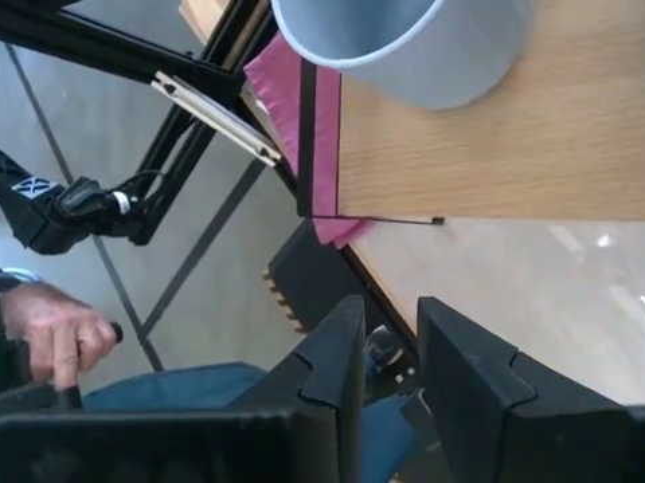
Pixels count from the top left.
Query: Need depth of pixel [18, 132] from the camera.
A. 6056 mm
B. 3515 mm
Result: B
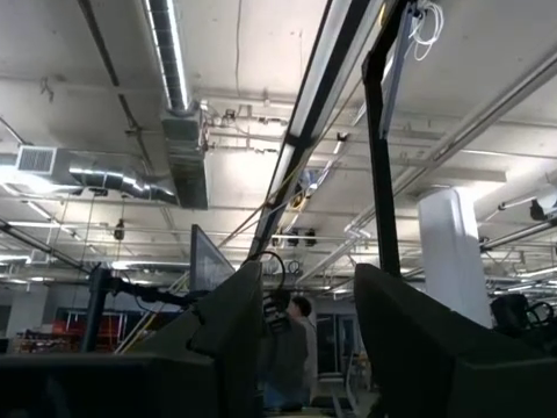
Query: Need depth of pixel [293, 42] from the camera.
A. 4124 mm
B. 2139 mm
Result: B
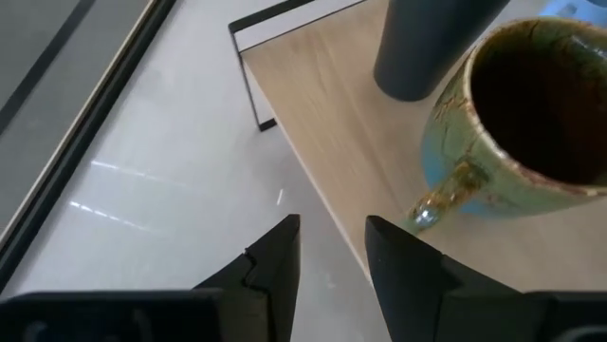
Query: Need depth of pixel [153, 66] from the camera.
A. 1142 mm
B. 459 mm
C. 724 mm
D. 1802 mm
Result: B
